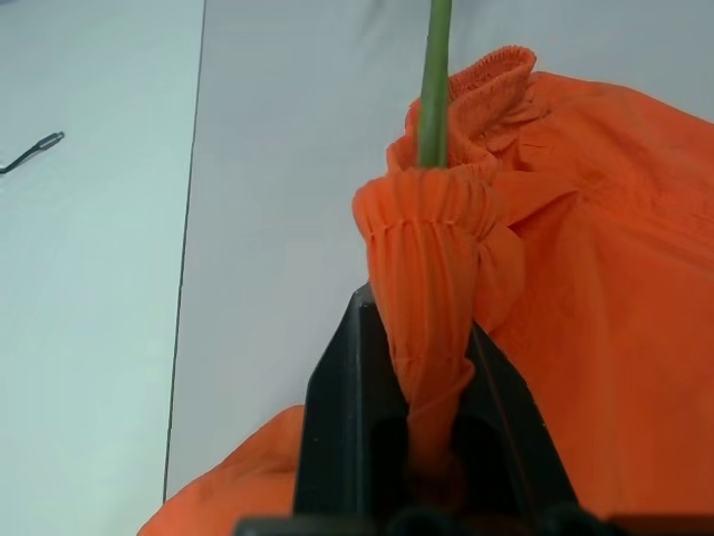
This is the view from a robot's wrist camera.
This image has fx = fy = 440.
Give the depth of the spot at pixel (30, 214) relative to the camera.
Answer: 16.4 inches.
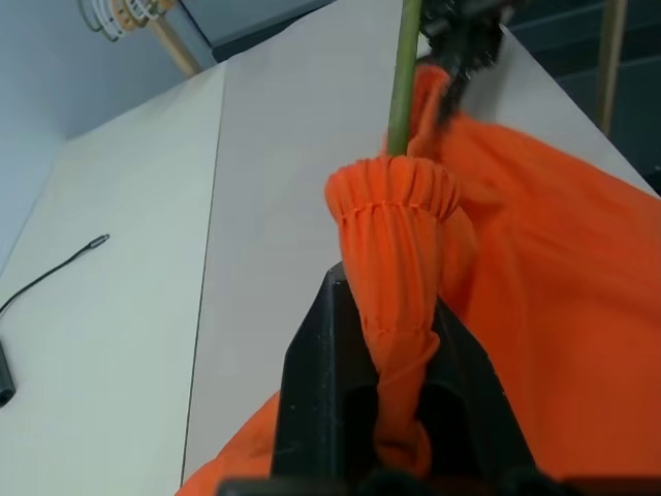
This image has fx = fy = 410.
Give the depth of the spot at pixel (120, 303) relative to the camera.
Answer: 17.5 inches.
